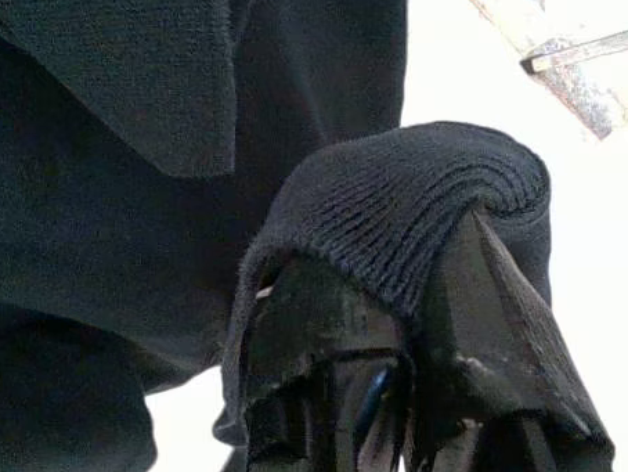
When you look at this picture and think about how far things are from the camera, which would you say is nearer, the surface at [462, 26] or the black garment at pixel [412, 200]?
Answer: The black garment at pixel [412, 200].
When you look at this picture and think about how far things are from the camera, which would you say is nearer, the surface at [465, 327] or the surface at [614, 270]?
Answer: The surface at [465, 327].
When you look at this picture and think about how far things are from the camera, which would you say is nearer, the surface at [213, 79] or the surface at [385, 438]?
Answer: The surface at [385, 438].
I'd like the distance from the camera to the surface at [408, 166]. Report lengths in cm.
Answer: 7.7 centimeters.
distance from camera to the surface at [417, 317] (cm)?
Answer: 6.3 centimeters.
